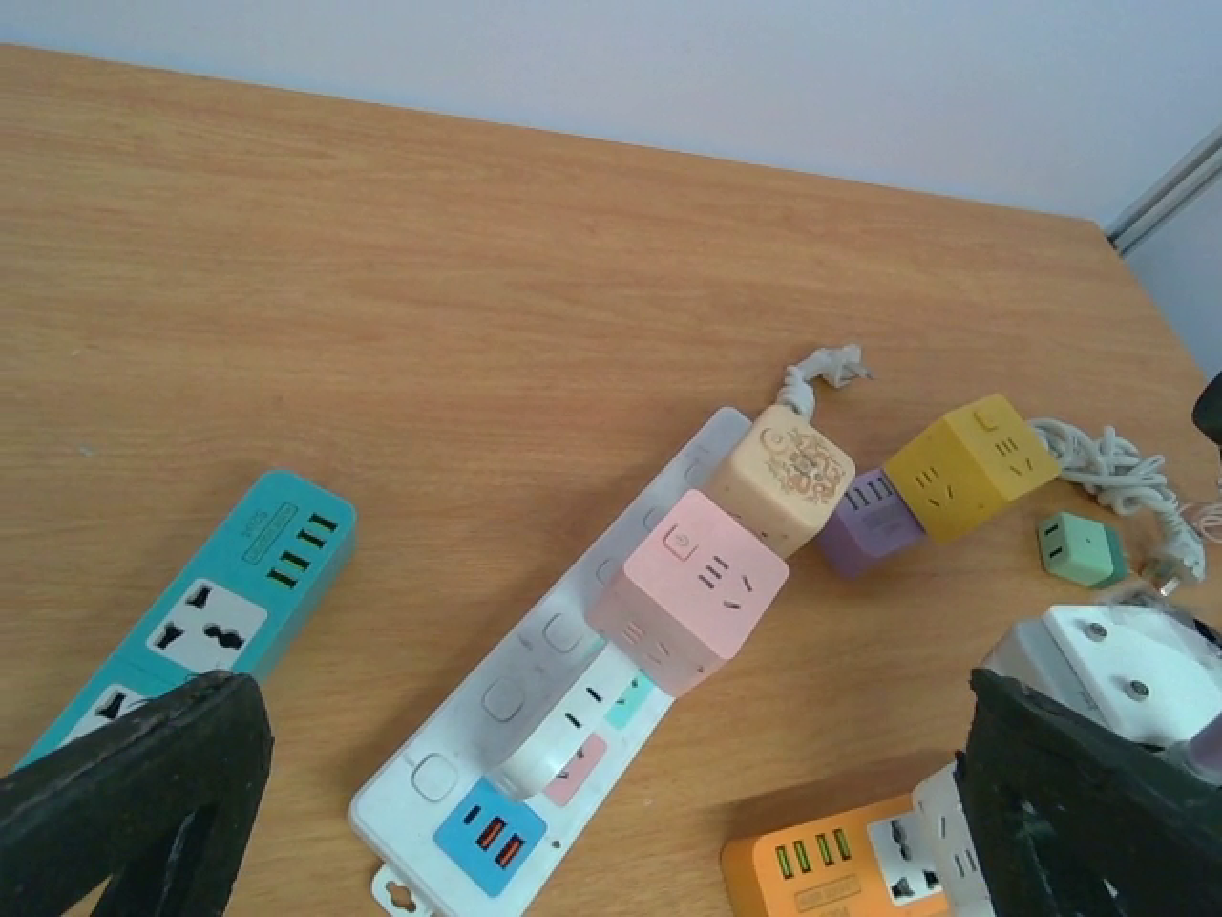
<question>Which side of the long white power strip seen at x=430, y=807, right or left as the camera sees it, would you poke so that it slides farther from the pink cube seen at x=694, y=591?</question>
<answer>Right</answer>
<question>To set a cup at the far right of the pair in the image, next to which object should it go, the yellow cube seen at x=978, y=459 or the teal power strip seen at x=231, y=612?</question>
<answer>The yellow cube</answer>
<question>In a horizontally flipped copy of this image, which side of the purple USB block seen at x=871, y=526 would the teal power strip seen at x=231, y=612 be on, right or left?</question>
<answer>Right</answer>
<question>Which way should the wrist camera pan, left or right, to push the yellow cube seen at x=978, y=459 out of the image soonest?</question>
<answer>Left</answer>
<question>If this photo were mirrored horizontally, would the long white power strip seen at x=430, y=807 appear to the right or left of the pink cube seen at x=694, y=591?</question>
<answer>Right</answer>
